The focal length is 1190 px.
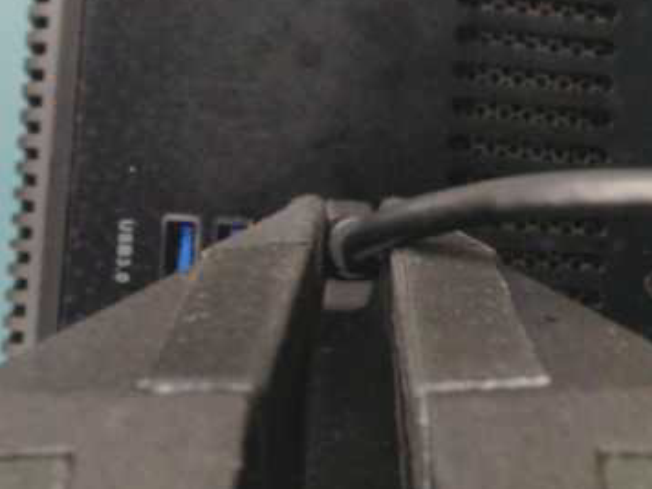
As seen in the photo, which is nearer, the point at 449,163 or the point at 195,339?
the point at 195,339

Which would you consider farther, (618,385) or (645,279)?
(645,279)

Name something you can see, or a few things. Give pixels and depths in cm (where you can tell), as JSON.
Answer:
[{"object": "blue sockets", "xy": [182, 244], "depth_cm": 18.6}, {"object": "cable", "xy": [618, 195]}]

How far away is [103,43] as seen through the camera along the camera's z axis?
0.596 ft

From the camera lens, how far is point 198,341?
0.332 feet

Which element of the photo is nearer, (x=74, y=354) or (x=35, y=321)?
(x=74, y=354)

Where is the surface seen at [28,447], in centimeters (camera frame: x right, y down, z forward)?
(-2.0, 1.4, 8.3)

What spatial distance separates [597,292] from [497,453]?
0.121m

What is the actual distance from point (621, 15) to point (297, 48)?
0.055m

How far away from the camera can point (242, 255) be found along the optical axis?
13.2 cm

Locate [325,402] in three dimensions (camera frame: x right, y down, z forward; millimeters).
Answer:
(0, 25, 193)

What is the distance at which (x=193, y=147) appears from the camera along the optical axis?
0.185 metres

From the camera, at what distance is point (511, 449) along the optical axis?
0.082 meters

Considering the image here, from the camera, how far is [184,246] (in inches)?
7.33

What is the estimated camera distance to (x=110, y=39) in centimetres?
18.2

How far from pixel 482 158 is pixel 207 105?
0.045 meters

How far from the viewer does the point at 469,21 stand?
7.54 inches
